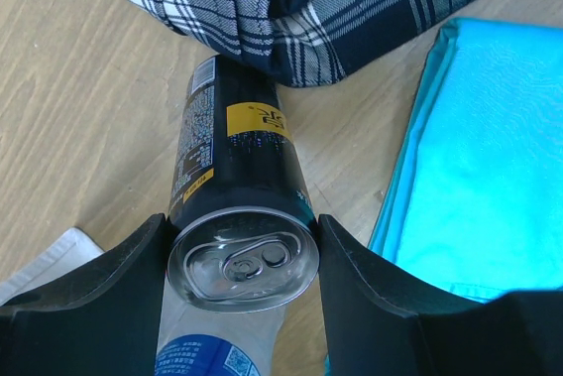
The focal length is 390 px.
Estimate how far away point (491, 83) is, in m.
0.192
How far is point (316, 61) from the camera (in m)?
0.219
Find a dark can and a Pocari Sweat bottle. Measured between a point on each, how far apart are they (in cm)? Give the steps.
Dark can: pixel (245, 255), depth ≈ 13.5 cm
Pocari Sweat bottle: pixel (214, 356), depth ≈ 19.5 cm
Offset across the image ≈ 6.6 cm
Depth offset = 19.5 - 13.5 = 6.0 cm
Straight-line distance = √(offset across the image² + depth offset²) = √(6.6² + 6.0²) = 8.9 cm
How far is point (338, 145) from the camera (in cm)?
25.8
